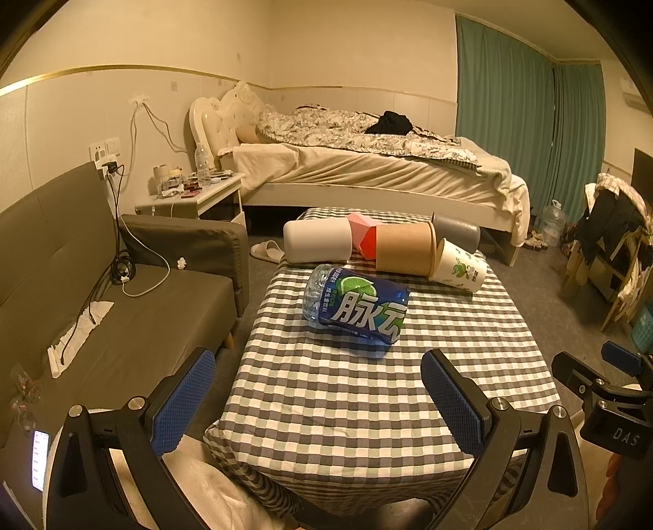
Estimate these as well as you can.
Would point x=323, y=374 be more than 0.1 metres from the camera in this shot? Yes
Figure out whether point x=138, y=216 or point x=189, y=140 is nearer the camera. point x=138, y=216
In terms of depth, which comes first from the camera: point x=418, y=120 or point x=276, y=293? point x=276, y=293
Could you estimate how far point x=376, y=299 is from the camera? I need it in m. Just the number. 0.248
At what distance from the camera does point x=429, y=363 appear? I need it in m. Just the number. 0.097
What's the straight distance from point x=138, y=216 over to point x=276, y=293? I need it in m. Just the number. 0.820
How far does point x=418, y=120 sit from point x=429, y=363? I need it in m. Just the number. 2.952
Point x=376, y=299 and point x=189, y=140: distance? I need it in m. Just the number. 1.540
